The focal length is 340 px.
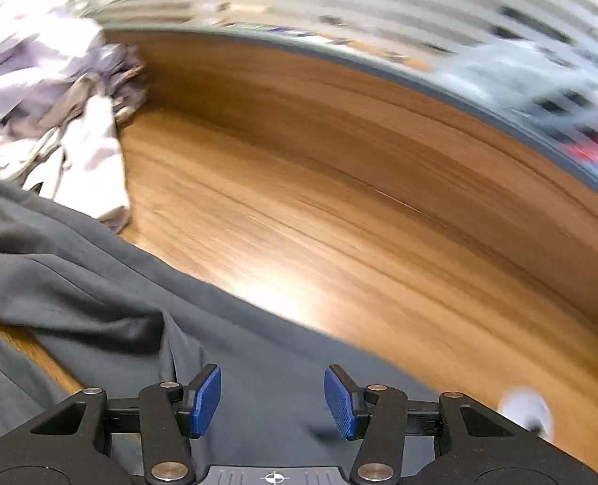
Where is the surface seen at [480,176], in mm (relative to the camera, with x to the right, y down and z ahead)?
(171, -65, 292)

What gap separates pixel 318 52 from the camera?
0.303 meters

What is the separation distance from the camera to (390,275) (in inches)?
12.35

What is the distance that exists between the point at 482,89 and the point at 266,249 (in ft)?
0.822

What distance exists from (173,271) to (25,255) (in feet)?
0.557

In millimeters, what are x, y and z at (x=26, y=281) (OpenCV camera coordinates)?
(-262, 31, 258)

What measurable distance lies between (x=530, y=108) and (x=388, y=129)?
0.142 m

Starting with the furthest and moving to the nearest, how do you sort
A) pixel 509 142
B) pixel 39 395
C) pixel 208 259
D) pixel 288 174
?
pixel 288 174
pixel 208 259
pixel 509 142
pixel 39 395

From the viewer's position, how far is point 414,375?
0.253m

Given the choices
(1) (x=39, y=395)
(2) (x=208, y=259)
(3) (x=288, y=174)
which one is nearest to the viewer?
(1) (x=39, y=395)

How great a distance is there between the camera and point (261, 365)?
24.2 centimetres

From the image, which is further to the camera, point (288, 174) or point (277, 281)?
point (288, 174)

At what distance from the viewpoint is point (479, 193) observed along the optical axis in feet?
0.992

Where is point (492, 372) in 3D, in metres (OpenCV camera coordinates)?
(0.173, 0.108, 0.254)

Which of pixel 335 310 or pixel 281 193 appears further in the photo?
pixel 281 193

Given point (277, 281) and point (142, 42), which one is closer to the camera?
point (277, 281)

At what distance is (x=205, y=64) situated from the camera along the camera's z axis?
383mm

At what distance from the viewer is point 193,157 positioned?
0.415 meters

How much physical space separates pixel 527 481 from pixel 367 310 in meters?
0.249

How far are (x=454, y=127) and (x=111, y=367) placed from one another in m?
0.353

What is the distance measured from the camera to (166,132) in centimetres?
45.3

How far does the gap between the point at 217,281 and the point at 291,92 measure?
21.3 cm

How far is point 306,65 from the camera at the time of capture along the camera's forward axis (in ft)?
1.044
